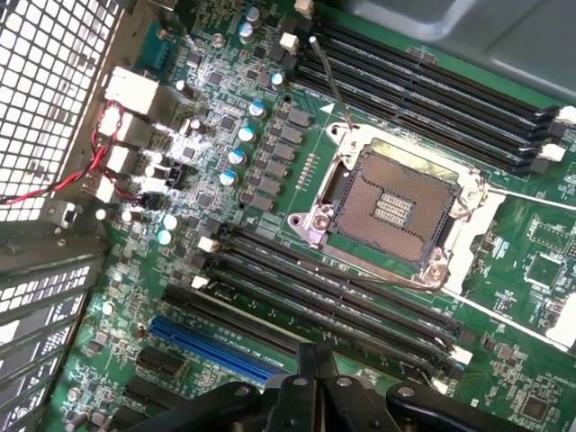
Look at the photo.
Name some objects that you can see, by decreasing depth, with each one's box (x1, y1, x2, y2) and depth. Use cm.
1. black RAM slot: [123, 376, 188, 410]; 20.5 cm
2. black RAM slot: [136, 346, 184, 378]; 20.3 cm
3. blue PCIe slot: [149, 316, 286, 384]; 20.1 cm
4. black PCIe slot: [162, 285, 299, 356]; 20.0 cm
5. green motherboard: [40, 0, 576, 432]; 19.9 cm
6. black PCIe slot: [215, 274, 436, 382]; 19.9 cm
7. cylindrical capacitor: [122, 211, 143, 223]; 19.8 cm
8. black PCIe slot: [229, 244, 454, 352]; 19.8 cm
9. cylindrical capacitor: [220, 170, 238, 186]; 19.7 cm
10. cylindrical capacitor: [228, 148, 247, 166]; 19.7 cm
11. cylindrical capacitor: [145, 166, 166, 179]; 19.7 cm
12. cylindrical capacitor: [238, 126, 256, 143]; 19.6 cm
13. cylindrical capacitor: [248, 100, 266, 119]; 19.5 cm
14. cylindrical capacitor: [238, 22, 256, 44]; 19.5 cm
15. cylindrical capacitor: [271, 72, 285, 90]; 19.4 cm
16. cylindrical capacitor: [175, 80, 194, 99]; 19.4 cm
17. cylindrical capacitor: [246, 6, 262, 29]; 19.3 cm
18. black PCIe slot: [320, 25, 550, 124]; 19.2 cm

